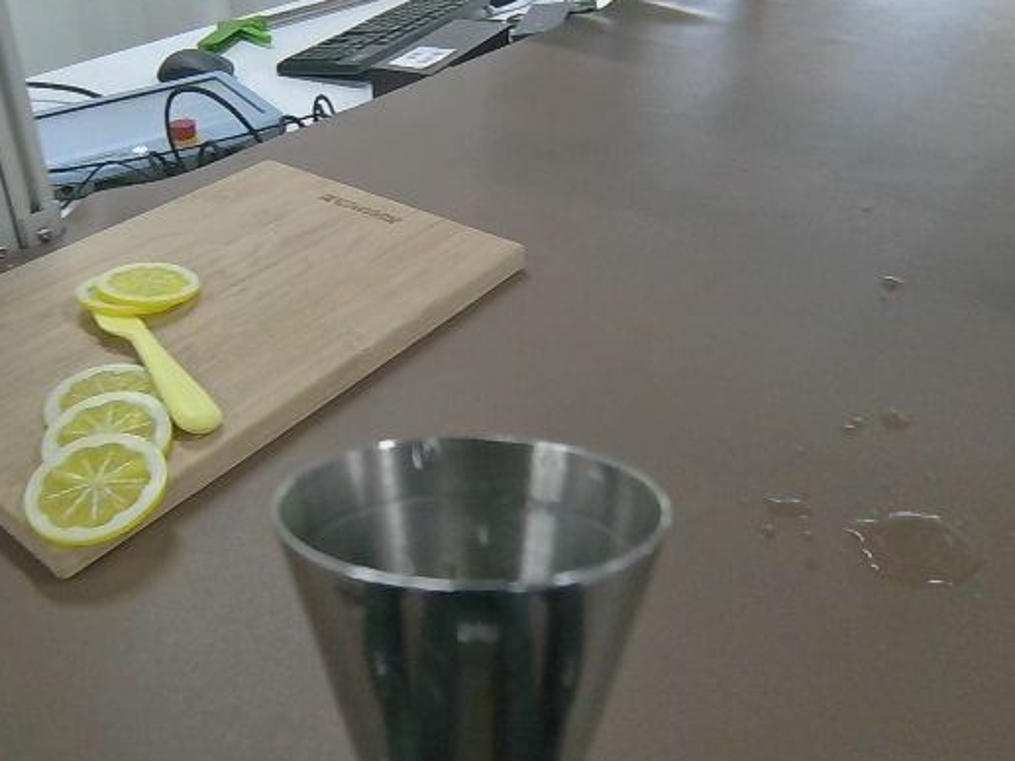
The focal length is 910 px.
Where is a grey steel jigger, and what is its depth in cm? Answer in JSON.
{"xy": [440, 595], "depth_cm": 9.9}
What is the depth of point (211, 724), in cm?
31.7
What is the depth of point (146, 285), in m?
0.520
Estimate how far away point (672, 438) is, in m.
0.433
